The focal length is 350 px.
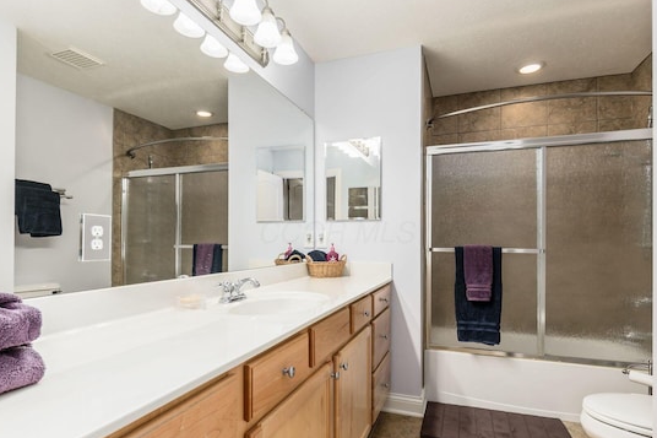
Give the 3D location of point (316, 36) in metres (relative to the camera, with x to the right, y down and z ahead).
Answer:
(-0.07, -1.12, 2.20)

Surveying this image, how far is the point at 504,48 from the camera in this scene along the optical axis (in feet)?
7.65

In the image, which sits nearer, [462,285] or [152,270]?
[152,270]

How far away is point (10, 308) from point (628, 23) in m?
3.02

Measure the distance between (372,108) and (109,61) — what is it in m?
1.63

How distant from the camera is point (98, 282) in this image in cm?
104

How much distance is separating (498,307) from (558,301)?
512 millimetres

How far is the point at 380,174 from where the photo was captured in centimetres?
235

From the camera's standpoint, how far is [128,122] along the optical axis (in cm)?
114

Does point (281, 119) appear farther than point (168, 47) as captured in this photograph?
Yes

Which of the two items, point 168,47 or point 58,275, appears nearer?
point 58,275

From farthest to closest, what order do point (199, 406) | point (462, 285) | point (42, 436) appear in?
point (462, 285), point (199, 406), point (42, 436)

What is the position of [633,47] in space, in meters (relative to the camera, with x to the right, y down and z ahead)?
(2.01, -1.13, 2.28)

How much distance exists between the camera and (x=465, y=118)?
10.3ft

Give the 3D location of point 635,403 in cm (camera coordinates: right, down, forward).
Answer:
(128, 77, 140)

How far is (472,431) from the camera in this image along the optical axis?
196 centimetres

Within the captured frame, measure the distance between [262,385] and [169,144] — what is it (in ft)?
3.03

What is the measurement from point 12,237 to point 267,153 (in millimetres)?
1317

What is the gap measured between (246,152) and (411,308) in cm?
139

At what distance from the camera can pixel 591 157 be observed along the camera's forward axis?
2.31m

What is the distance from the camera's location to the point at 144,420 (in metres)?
0.54

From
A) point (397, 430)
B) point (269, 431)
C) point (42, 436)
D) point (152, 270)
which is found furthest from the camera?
point (397, 430)

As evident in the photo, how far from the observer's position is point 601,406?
54.0 inches
